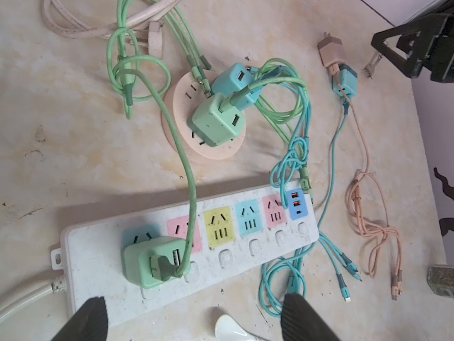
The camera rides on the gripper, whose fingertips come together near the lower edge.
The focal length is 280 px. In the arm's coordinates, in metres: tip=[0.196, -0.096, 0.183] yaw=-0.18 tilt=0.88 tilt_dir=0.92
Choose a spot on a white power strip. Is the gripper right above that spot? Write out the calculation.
White power strip: at (91, 254)
Going straight down, the gripper lands at: (97, 275)
Error right in the picture: about -0.006 m
Error up in the picture: about 0.015 m
Picture right, in the arm's axes = (cos(yaw), sin(yaw)) = (cos(-0.18), sin(-0.18)) = (0.984, -0.179)
Picture up, in the arm's axes = (-sin(yaw), cos(yaw)) = (0.179, 0.984)
Move = error right * picture right + error up * picture up = -0.006 * (0.984, -0.179) + 0.015 * (0.179, 0.984) = (-0.003, 0.016) m
New position = tip + move = (0.196, -0.096) + (-0.003, 0.016) = (0.193, -0.080) m
Distance to move = sqrt((-0.003)^2 + 0.016^2) = 0.016 m
Lined up (within 0.02 m)? 0.016 < 0.02, so yes
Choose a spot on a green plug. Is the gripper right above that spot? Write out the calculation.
Green plug: at (147, 262)
Going straight down, the gripper lands at: (97, 275)
Error right in the picture: about 0.024 m
Error up in the picture: about 0.010 m
Picture right, in the arm's axes = (cos(yaw), sin(yaw)) = (cos(-0.18), sin(-0.18)) = (0.984, -0.179)
Picture up, in the arm's axes = (-sin(yaw), cos(yaw)) = (0.179, 0.984)
Move = error right * picture right + error up * picture up = 0.024 * (0.984, -0.179) + 0.010 * (0.179, 0.984) = (0.025, 0.006) m
New position = tip + move = (0.196, -0.096) + (0.025, 0.006) = (0.221, -0.090) m
Distance to move = sqrt(0.025^2 + 0.006^2) = 0.026 m
Lined up (within 0.02 m)? 0.026 >= 0.02, so no
